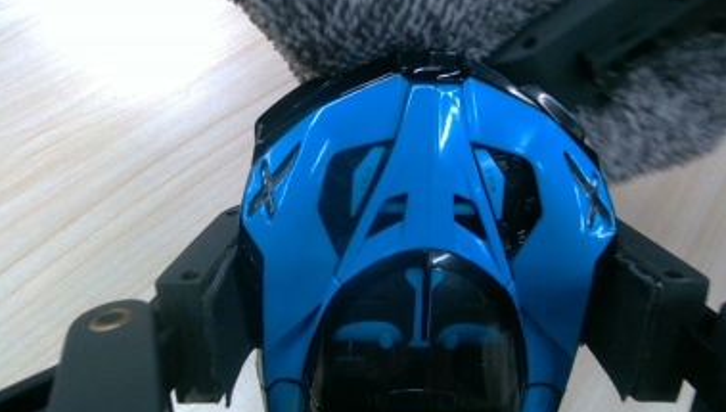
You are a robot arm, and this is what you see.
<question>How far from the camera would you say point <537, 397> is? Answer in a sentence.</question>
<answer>As far as I can tell, point <537, 397> is 7.6 cm from the camera.</answer>
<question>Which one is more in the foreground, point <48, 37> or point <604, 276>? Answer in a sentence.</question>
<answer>Comparing point <48, 37> with point <604, 276>, the nearer to the camera is point <604, 276>.</answer>
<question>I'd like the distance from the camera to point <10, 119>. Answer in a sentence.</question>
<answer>Point <10, 119> appears at a camera distance of 21.7 cm.</answer>
